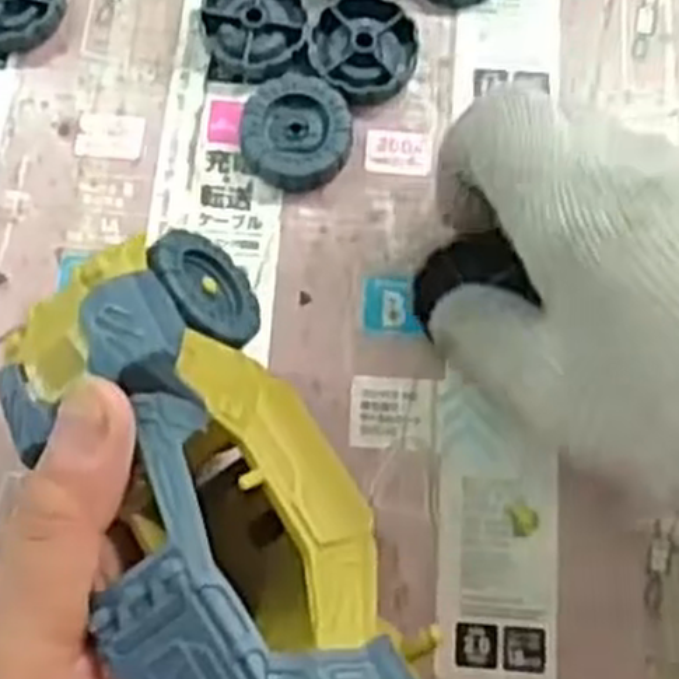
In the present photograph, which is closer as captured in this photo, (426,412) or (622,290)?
(622,290)

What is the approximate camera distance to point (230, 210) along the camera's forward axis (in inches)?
15.17

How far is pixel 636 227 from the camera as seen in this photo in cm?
28.2

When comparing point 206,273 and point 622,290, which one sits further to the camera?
point 206,273

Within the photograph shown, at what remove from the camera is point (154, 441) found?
277mm

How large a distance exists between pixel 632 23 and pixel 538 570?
0.199 metres

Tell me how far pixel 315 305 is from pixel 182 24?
11.7cm

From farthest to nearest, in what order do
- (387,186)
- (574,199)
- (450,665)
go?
(387,186), (450,665), (574,199)

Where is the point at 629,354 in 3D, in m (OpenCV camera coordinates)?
(0.071, 0.004, 0.278)

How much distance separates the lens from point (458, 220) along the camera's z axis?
34.9cm

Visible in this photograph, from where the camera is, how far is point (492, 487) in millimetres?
364

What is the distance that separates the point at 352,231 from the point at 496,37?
0.093 metres

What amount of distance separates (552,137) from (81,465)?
14.9cm

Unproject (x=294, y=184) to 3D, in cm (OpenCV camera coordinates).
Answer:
(-1.5, -5.3, 37.7)

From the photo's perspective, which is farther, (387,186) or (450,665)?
(387,186)

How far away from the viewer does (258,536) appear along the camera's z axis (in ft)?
1.058

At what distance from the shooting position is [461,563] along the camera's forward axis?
0.359 m

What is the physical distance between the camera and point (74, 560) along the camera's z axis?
26.9 cm

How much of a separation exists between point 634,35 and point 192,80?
6.41 inches

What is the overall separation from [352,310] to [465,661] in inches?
4.55

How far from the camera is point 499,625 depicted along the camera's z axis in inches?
13.95

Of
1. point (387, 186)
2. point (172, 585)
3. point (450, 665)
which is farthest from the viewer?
point (387, 186)

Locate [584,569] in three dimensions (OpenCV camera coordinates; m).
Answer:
(0.076, 0.071, 0.359)
